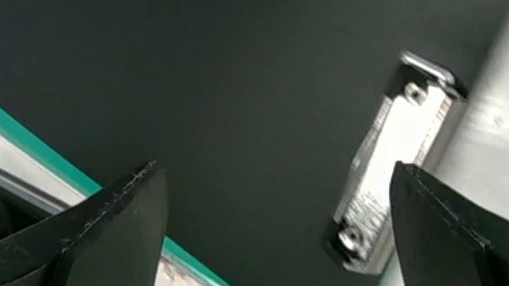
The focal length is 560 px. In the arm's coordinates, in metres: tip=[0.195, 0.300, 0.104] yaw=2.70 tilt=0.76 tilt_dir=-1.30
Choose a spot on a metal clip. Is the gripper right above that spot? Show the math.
Metal clip: pixel (415, 123)
Going straight down, the gripper lands at: (410, 83)
Error right in the picture ~ 0.003 m
Error up in the picture ~ -0.018 m
Picture right, in the arm's axes = (cos(yaw), sin(yaw)) = (cos(2.70), sin(2.70)) = (-0.904, 0.427)
Picture up, in the arm's axes = (-sin(yaw), cos(yaw)) = (-0.427, -0.904)
Move = error right * picture right + error up * picture up = 0.003 * (-0.904, 0.427) + (-0.018) * (-0.427, -0.904) = (0.005, 0.018) m
Goal = tip + move = (0.195, 0.300) + (0.005, 0.018) = (0.200, 0.318) m
Distance to move = sqrt(0.005**2 + 0.018**2) = 0.019 m
Lined up (within 0.02 m)? 0.019 < 0.02, so yes
